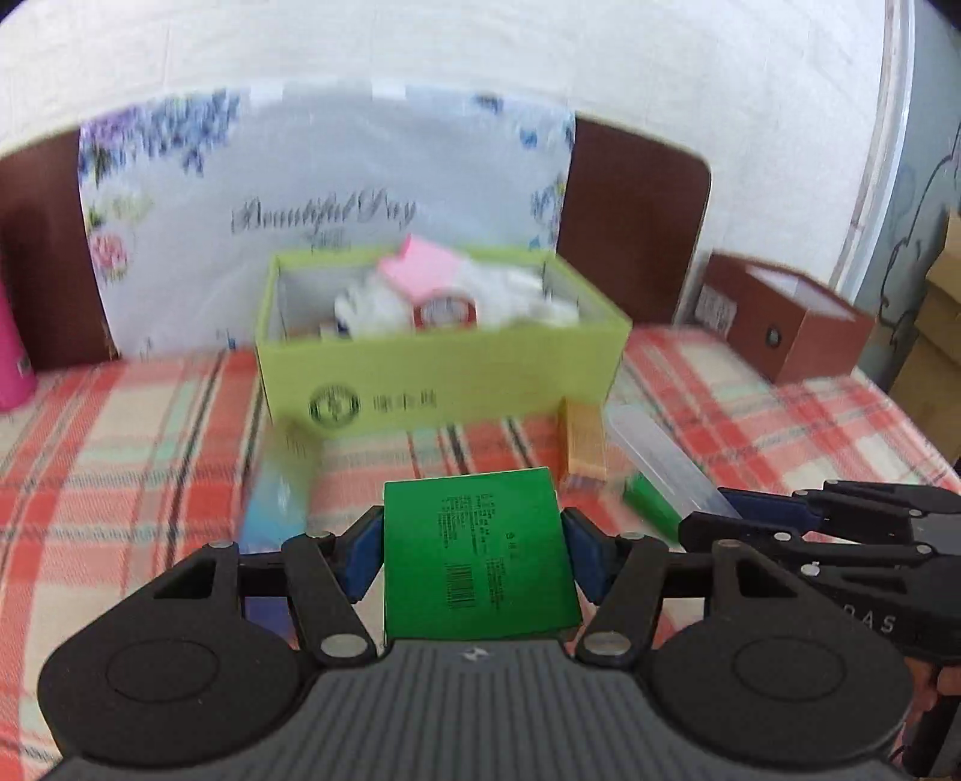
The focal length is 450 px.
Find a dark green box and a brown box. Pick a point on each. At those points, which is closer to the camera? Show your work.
Dark green box: at (478, 553), depth ~ 13.1 cm
Brown box: at (787, 319), depth ~ 43.9 cm
Compare the depths: 13.1 < 43.9
Closer to the camera: dark green box
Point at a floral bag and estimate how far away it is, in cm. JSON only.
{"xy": [325, 199], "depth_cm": 35.8}
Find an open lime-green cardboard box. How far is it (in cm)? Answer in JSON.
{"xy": [439, 373], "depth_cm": 31.1}
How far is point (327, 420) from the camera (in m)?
0.307
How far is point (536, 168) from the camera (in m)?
0.398
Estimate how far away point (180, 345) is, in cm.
39.2
